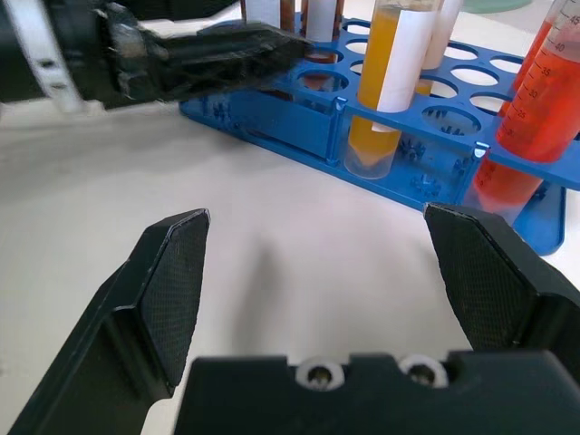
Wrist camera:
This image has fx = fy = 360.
Is the red tube at (526, 121) nearer the camera than the point at (135, 291), or is it the reverse?
the point at (135, 291)
Which is closest to the camera between the point at (287, 134) and the green-capped orange tube at (391, 80)?
the green-capped orange tube at (391, 80)
Which of the point at (201, 119) and the point at (463, 322) is at the front, depth-wise?
the point at (463, 322)
how much farther is the point at (156, 140) compared to the point at (75, 366)
169 millimeters
What's the camera depth reading for the point at (483, 111)?
178 millimeters
